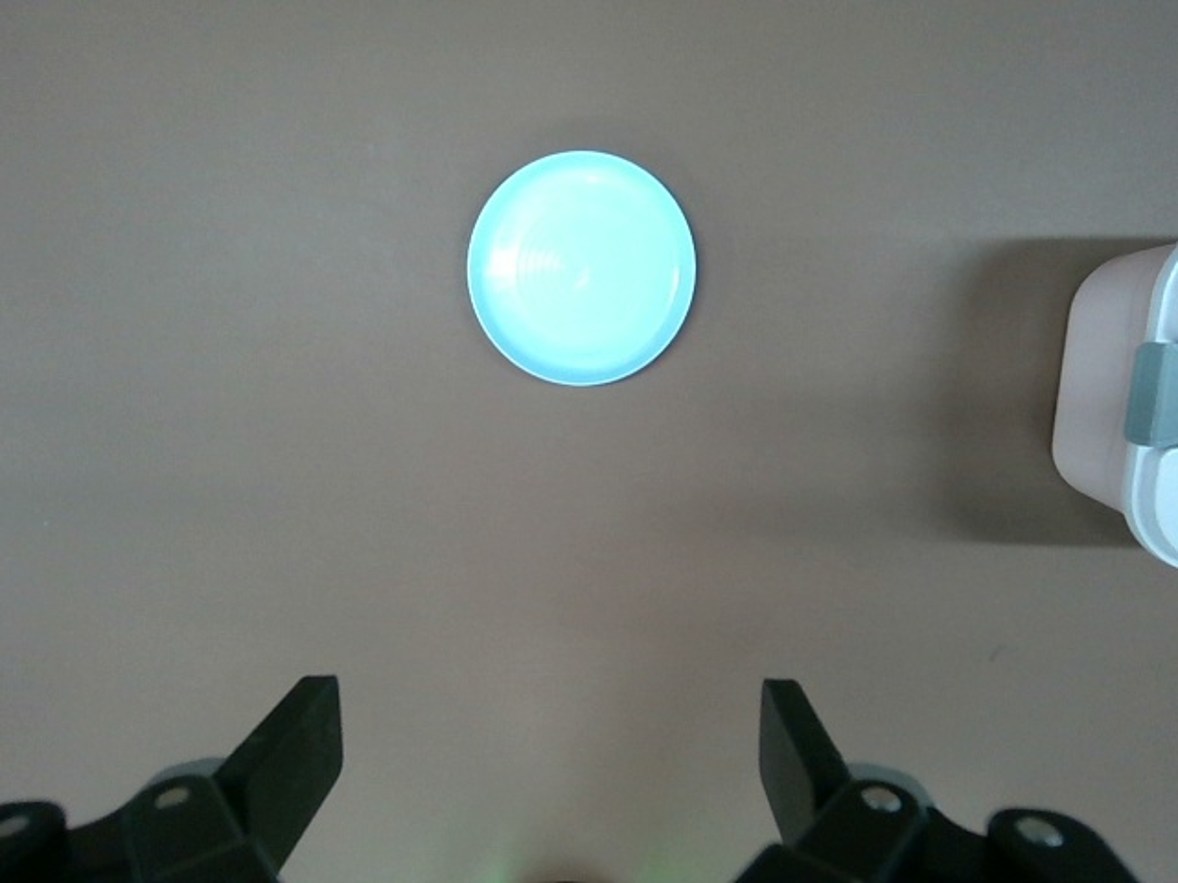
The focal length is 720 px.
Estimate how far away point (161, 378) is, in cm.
62.8
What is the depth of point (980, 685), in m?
0.648
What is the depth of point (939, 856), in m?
0.099
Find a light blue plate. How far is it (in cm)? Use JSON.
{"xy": [582, 252], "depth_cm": 58.6}
